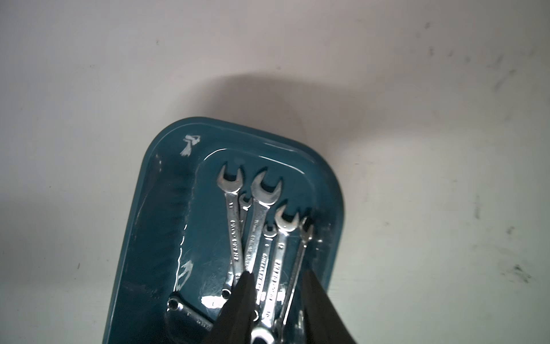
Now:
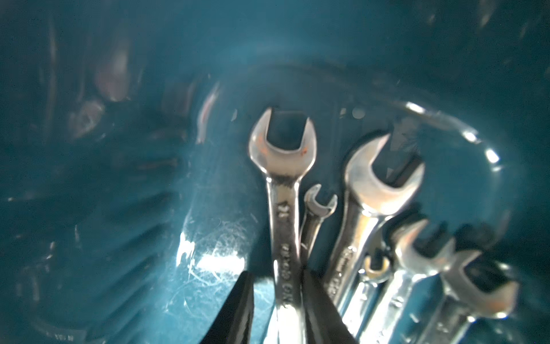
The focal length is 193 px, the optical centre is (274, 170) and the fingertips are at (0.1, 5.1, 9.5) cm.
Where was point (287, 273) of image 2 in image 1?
[234, 234]
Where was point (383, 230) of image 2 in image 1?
[272, 213]
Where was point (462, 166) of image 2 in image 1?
[300, 181]
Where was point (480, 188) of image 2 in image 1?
[308, 190]
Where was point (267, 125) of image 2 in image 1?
[223, 171]
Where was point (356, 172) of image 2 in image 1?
[254, 187]
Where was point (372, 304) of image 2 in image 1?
[271, 248]
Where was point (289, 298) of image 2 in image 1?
[235, 246]
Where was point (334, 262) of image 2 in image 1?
[251, 228]
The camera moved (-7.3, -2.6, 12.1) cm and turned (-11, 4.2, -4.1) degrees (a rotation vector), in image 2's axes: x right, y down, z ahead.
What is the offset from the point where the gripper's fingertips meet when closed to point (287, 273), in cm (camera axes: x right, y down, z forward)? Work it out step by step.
Match in image 1: (234, 234)
Lens distortion: small
With the camera's turn undone = (234, 234) rotated by (11, -4.2, 4.1) degrees = (218, 192)
Parallax in y = 192 - 273 = -81 px
Pixels from centre = 192 - 170 = 22 px
Depth = (focal length · move down - pixels from centre · move ahead) / parallax = (193 · (-2.6) - 22 · 12.1) / (-81) = (-501.8 - 266.2) / (-81) = -768 / (-81) = 9.5 cm
Right of the camera ≈ 0.7 cm
Down from the camera ≈ 4.7 cm
Offset = (right, down, depth) - fingertips = (0.7, 4.7, 9.5) - (0.1, 5.1, 9.5) = (0.6, -0.4, 0.0) cm
Between the fingers? yes
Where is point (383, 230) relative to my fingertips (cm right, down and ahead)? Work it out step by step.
Match in image 1: (272, 213)
Lens distortion: small
With the camera's turn undone = (272, 213) rotated by (11, -4.2, 4.1) degrees = (256, 175)
Parallax in x = 256 - 383 = -127 px
Pixels from centre = 256 - 274 = -18 px
Depth = (focal length · move right - pixels from centre · move ahead) / parallax = (193 · (-7.3) - (-18) · 12.1) / (-127) = (-1408.9 - (-217.8)) / (-127) = -1191.1 / (-127) = 9.4 cm
Right of the camera ≈ 5.3 cm
Down from the camera ≈ 2.7 cm
Offset = (right, down, depth) - fingertips = (5.3, 2.7, 9.4) - (0.1, 5.1, 9.5) = (5.2, -2.4, -0.1) cm
Between the fingers? no
